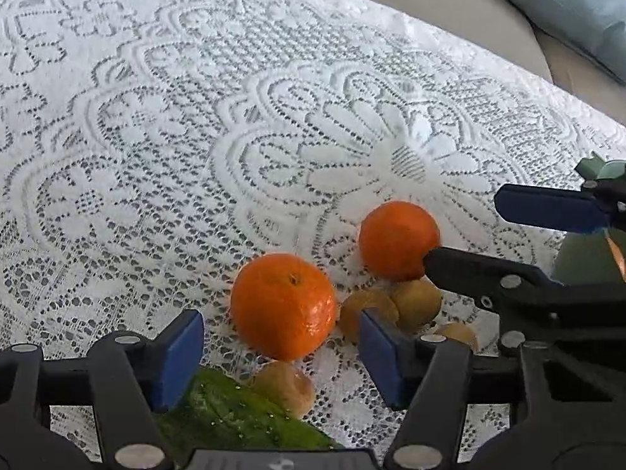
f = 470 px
Q: Moving sideways at a steady speed, the cucumber would exit the picture quickest by heading which way, right or left? Format: JSON
A: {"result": "left"}
Q: If x were measured rightward from the left edge, which of the cucumber and the image centre would have the higher x, the object or the centre? Format: JSON
A: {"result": "the centre"}
Q: Which of the large orange seen at (283, 308) or the cucumber leaves more empty space between itself and the top of the image? Format: JSON
A: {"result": "the cucumber"}
Q: Counting pixel rows from the top of the image, which of the large orange seen at (283, 308) or the cucumber has the higher row index? Format: JSON
A: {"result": "the cucumber"}
